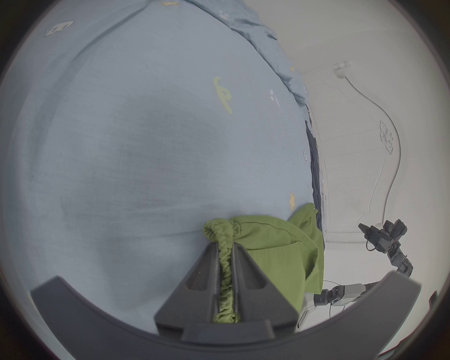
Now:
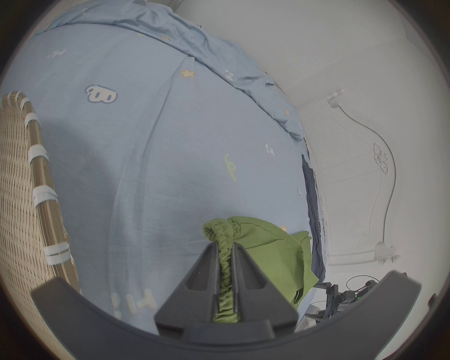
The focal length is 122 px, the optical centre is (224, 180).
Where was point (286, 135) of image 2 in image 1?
[290, 94]
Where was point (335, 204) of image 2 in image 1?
[335, 178]
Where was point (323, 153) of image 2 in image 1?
[326, 124]
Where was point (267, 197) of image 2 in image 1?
[274, 151]
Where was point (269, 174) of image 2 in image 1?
[275, 125]
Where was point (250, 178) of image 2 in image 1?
[252, 118]
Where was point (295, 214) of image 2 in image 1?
[302, 181]
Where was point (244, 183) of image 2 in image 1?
[244, 122]
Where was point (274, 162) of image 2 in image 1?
[280, 113]
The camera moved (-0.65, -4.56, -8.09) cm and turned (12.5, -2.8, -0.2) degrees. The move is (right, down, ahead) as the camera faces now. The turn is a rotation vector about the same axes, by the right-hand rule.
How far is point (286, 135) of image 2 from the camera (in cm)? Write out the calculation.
Same point in image 1: (290, 94)
Lens distortion: too large to triangulate
Depth: about 57.6 cm
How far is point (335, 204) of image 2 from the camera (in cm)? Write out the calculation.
Same point in image 1: (335, 178)
Lens distortion: too large to triangulate
Depth: about 69.0 cm
